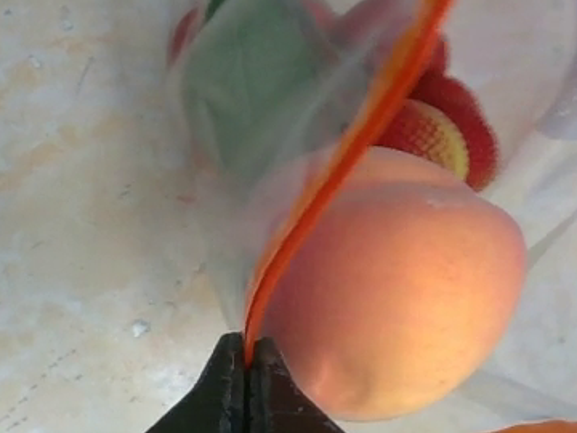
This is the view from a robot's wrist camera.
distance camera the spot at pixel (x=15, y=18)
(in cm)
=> 27.4 cm
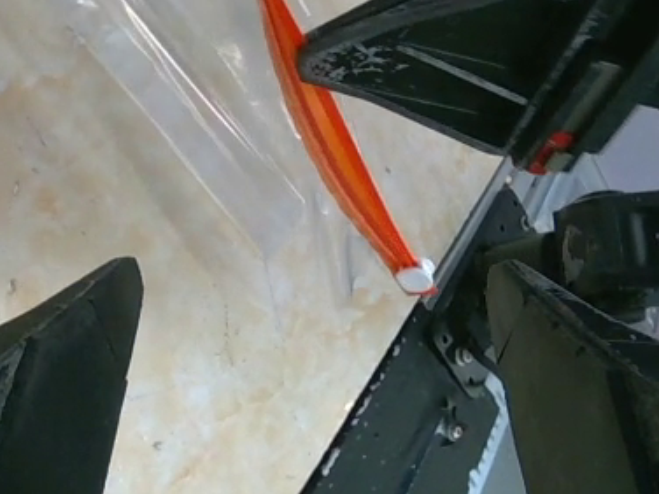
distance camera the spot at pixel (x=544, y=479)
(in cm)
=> 11.6 cm
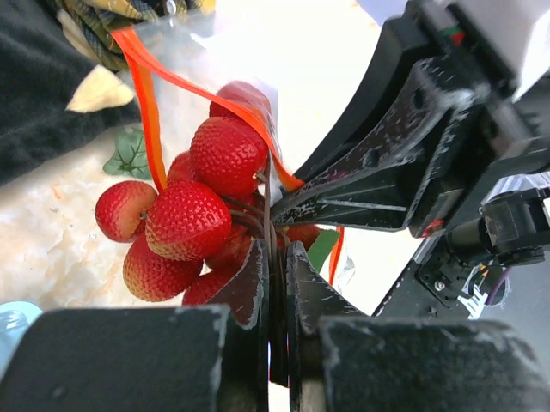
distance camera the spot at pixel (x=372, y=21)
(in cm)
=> 63.6 cm
